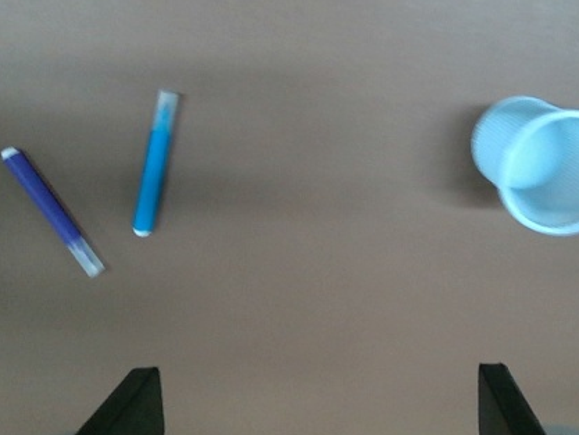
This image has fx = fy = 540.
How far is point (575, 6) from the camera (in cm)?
43.4
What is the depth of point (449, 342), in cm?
51.8
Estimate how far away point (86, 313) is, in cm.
51.3
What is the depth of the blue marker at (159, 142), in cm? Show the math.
Actual size ≈ 13.1 cm
Edge pixels: (141, 235), (169, 92)
Size in the image = √((169 − 141)² + (235 − 92)²) = 146 px
Depth = focal length × actual size ÷ size in the image = 540 × 13.1 ÷ 146 = 48.5 cm
